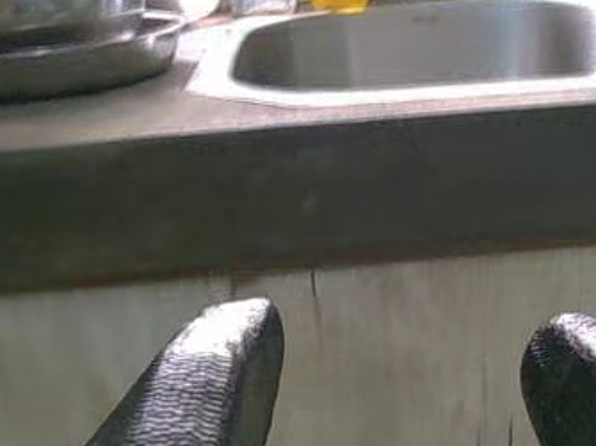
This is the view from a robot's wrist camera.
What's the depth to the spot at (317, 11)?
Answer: 0.83 m from the camera.
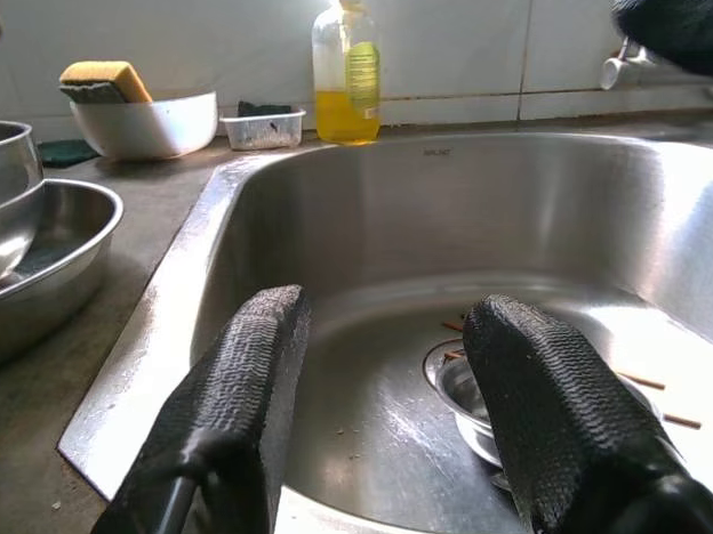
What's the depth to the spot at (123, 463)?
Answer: 0.12 m from the camera.
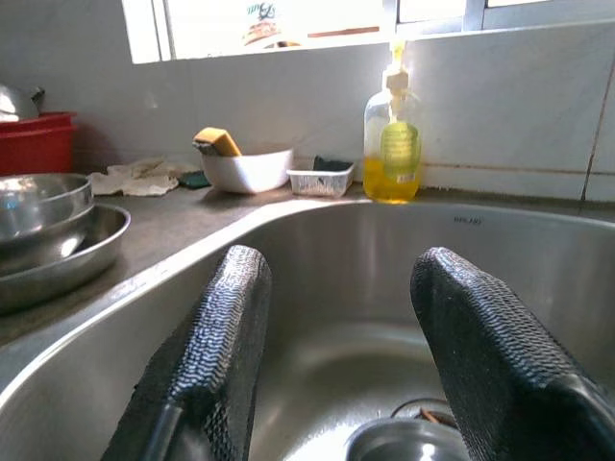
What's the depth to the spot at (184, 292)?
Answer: 0.32 m from the camera.
